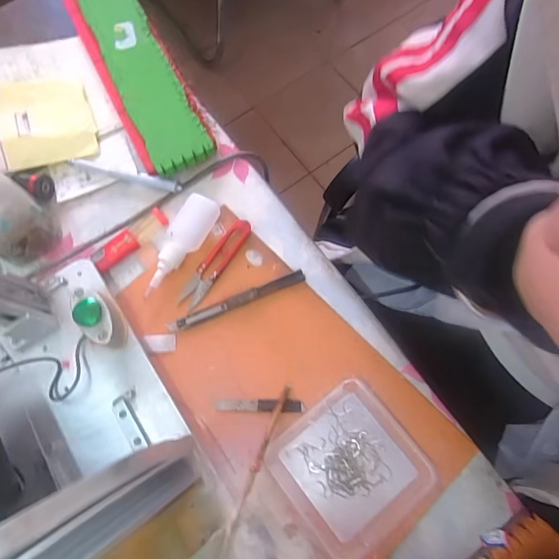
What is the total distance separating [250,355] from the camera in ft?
1.161

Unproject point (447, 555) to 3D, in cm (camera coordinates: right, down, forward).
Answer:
(13.3, 21.9, 30.4)

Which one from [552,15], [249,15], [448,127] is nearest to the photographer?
[552,15]

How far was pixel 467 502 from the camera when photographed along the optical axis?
316 millimetres

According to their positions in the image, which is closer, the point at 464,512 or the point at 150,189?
the point at 464,512

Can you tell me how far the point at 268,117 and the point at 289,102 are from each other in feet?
0.291

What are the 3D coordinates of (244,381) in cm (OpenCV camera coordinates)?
(-3.2, 9.2, 34.7)

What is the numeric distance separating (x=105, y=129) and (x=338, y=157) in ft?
2.857

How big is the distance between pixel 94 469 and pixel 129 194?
0.870 feet

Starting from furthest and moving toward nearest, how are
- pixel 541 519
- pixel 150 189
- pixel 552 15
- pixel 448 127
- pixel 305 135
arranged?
pixel 305 135, pixel 150 189, pixel 541 519, pixel 448 127, pixel 552 15

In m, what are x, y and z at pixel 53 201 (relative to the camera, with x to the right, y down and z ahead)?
(-0.241, -0.083, 0.409)

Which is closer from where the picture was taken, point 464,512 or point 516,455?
point 464,512

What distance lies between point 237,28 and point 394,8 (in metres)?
0.560

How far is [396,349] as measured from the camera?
353 millimetres

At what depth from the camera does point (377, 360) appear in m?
0.348

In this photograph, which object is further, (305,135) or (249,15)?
(249,15)

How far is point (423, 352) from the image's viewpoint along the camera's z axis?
0.462 metres

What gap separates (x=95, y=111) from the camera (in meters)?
0.434

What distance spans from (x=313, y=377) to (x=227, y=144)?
10.46 inches

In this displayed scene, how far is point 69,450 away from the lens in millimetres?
320

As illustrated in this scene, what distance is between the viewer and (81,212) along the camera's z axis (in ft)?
1.344

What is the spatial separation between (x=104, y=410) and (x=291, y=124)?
114.5 cm

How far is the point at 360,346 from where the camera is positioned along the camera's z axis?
35.3cm
